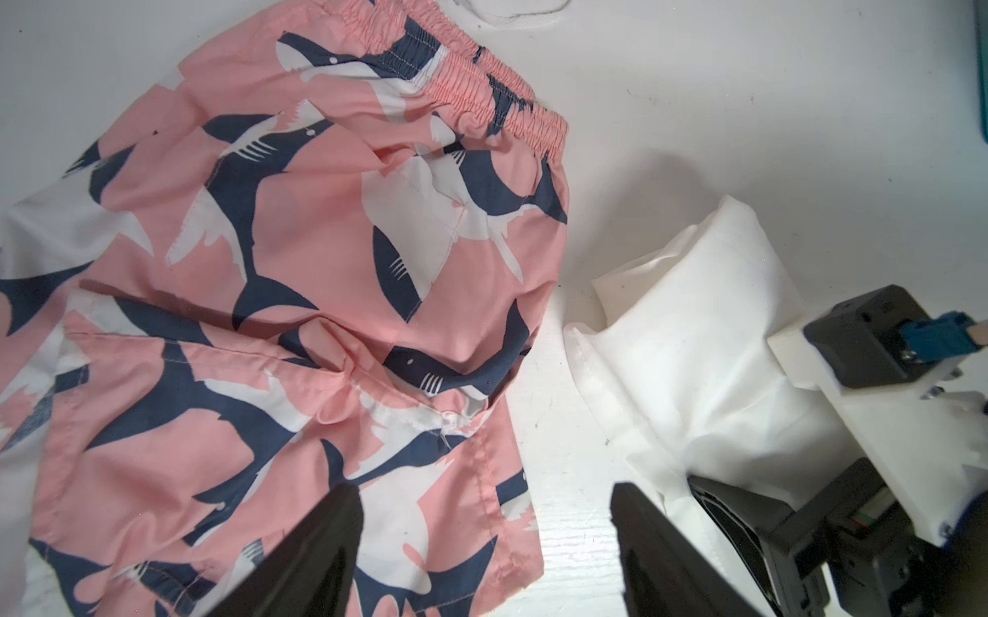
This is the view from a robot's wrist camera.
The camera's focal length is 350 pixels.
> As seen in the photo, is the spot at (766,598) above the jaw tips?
No.
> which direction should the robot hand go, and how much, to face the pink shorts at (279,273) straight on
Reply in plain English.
Shift 10.4 cm left and 2.3 cm up.
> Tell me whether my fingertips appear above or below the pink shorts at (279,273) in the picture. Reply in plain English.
The fingertips appear below the pink shorts at (279,273) in the picture.
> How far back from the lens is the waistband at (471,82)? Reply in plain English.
The camera is 19.2 cm from the waistband at (471,82).
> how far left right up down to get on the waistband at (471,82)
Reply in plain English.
Approximately 1.0 cm left and 10.4 cm up.
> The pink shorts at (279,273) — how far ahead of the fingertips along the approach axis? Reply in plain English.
Estimated 9.8 cm.
